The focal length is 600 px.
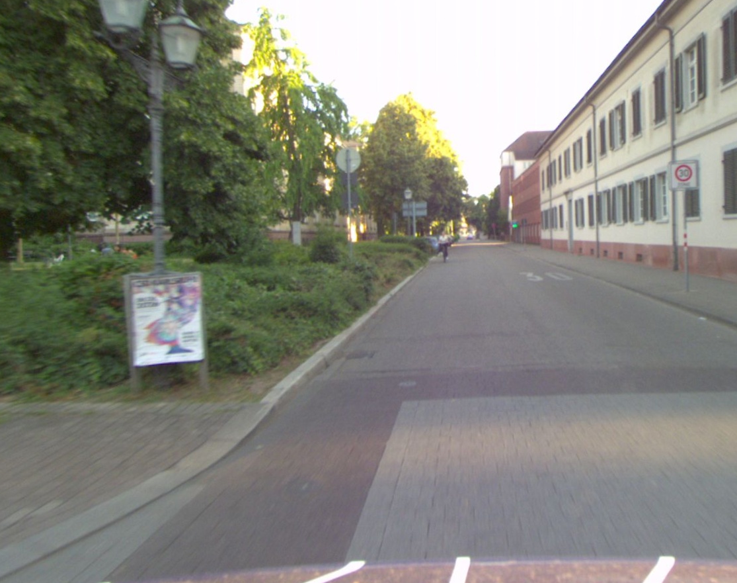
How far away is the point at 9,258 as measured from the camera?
48.7 ft

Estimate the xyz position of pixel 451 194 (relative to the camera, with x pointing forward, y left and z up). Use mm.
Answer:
(65922, -9750, 10900)

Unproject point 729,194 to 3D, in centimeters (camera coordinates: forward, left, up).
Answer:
(1392, -925, 245)

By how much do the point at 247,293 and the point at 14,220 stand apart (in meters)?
6.41

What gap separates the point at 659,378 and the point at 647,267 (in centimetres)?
1539

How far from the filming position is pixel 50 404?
21.9ft

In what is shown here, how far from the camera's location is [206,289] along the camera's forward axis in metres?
10.8

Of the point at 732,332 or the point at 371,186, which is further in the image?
the point at 371,186

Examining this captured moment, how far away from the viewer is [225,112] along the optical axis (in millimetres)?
12930

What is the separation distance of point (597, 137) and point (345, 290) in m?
21.7

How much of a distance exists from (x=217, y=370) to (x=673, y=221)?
1591cm

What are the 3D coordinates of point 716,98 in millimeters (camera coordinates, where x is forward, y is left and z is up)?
(14386, -9276, 5098)

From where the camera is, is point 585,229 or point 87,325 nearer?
point 87,325

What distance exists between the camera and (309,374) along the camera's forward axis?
7660 millimetres

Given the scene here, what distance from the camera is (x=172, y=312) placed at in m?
6.30

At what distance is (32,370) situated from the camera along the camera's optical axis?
7.00m

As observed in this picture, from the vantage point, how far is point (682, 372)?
22.3 feet

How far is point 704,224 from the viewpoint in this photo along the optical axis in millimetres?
15669

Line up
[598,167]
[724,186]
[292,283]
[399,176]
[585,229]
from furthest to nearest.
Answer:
1. [399,176]
2. [585,229]
3. [598,167]
4. [724,186]
5. [292,283]

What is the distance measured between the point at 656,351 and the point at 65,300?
8.13m

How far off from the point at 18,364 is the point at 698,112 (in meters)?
16.7

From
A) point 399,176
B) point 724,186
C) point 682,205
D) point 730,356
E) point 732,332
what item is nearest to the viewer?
point 730,356

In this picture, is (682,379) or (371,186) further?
(371,186)
